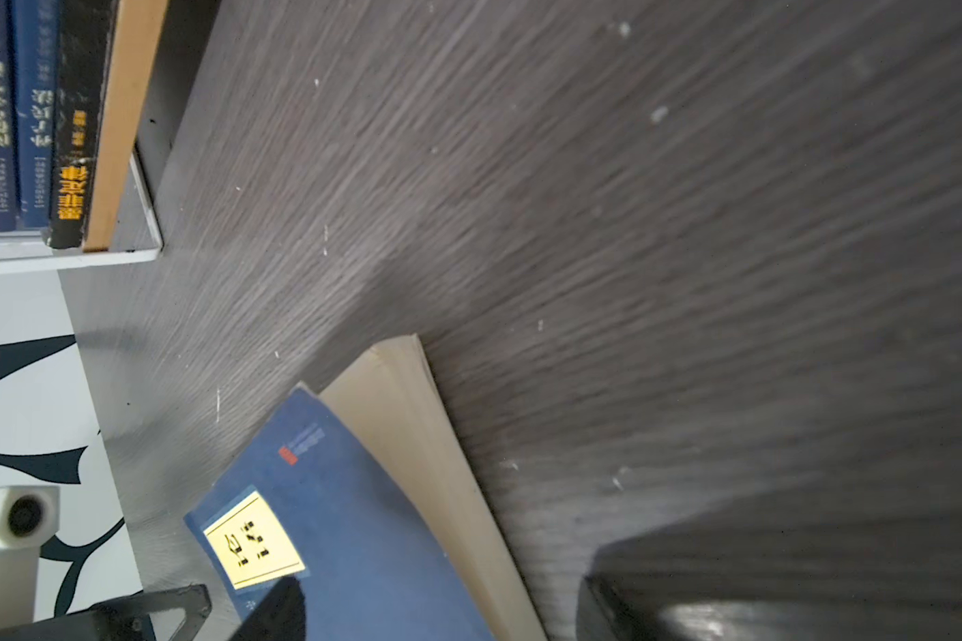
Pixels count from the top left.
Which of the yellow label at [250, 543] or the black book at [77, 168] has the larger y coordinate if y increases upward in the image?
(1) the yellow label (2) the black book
2
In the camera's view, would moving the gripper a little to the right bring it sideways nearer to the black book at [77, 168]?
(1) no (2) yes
1
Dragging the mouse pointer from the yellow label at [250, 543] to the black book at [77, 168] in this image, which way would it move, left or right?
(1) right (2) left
2
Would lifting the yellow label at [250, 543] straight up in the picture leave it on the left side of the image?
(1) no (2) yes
2
